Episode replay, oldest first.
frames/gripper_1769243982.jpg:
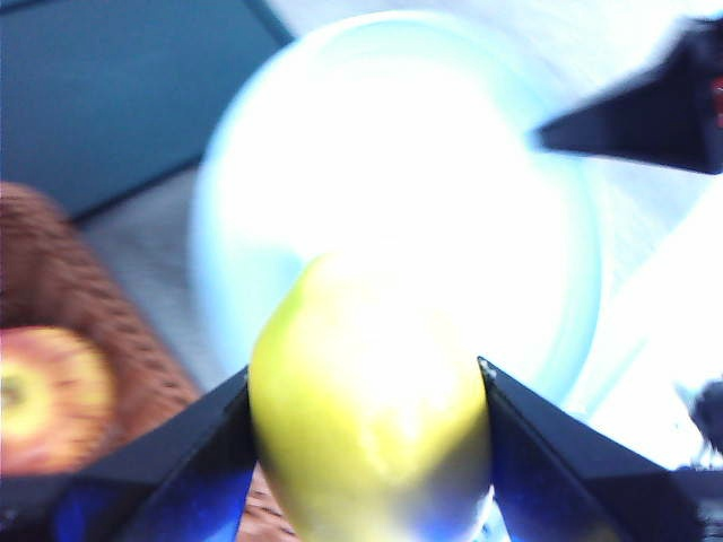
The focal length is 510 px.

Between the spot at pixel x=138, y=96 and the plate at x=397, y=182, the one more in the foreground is the plate at x=397, y=182.
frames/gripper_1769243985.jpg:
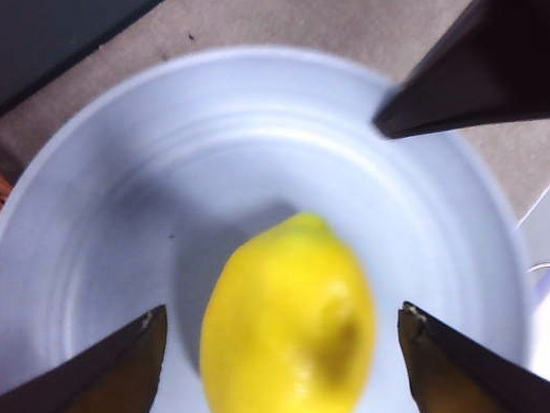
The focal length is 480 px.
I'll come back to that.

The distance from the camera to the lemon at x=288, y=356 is 10.8 cm.
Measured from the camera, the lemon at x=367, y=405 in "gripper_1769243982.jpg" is 9.1 cm away.
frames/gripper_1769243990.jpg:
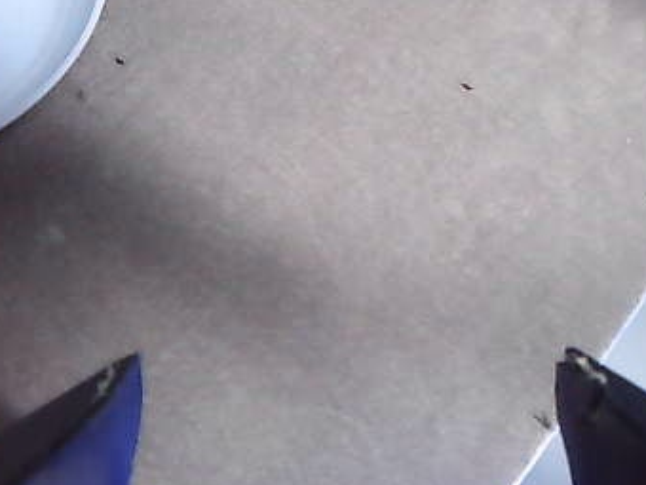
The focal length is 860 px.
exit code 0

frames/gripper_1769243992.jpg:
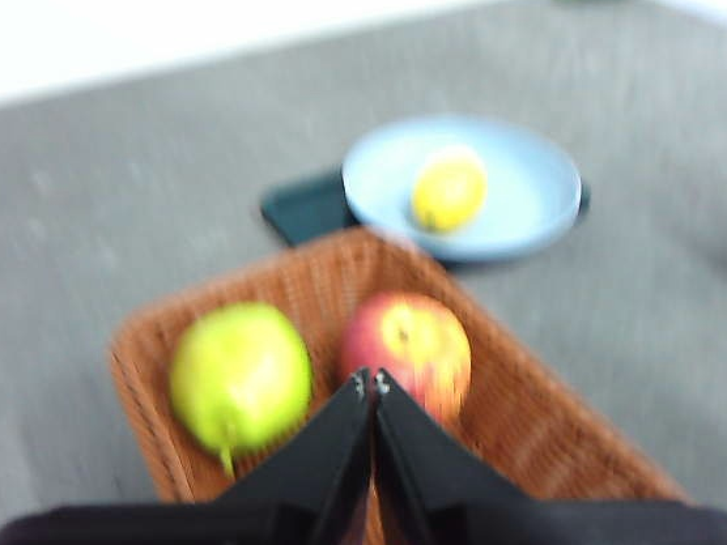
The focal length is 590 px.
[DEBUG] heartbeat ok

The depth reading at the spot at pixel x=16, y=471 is 34.0 cm.
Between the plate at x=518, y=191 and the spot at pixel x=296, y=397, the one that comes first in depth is the spot at pixel x=296, y=397.
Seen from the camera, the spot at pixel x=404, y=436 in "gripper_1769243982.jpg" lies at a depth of 9.1 cm.
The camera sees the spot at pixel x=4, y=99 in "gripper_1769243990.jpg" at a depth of 37.5 cm.
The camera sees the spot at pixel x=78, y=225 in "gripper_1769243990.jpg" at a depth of 37.3 cm.
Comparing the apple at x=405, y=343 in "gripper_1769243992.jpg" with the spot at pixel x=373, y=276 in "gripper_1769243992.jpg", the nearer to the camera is the apple at x=405, y=343 in "gripper_1769243992.jpg".
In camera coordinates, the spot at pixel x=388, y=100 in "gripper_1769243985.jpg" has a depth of 20.0 cm.
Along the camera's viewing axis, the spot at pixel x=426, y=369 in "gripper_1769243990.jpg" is 37.5 cm out.
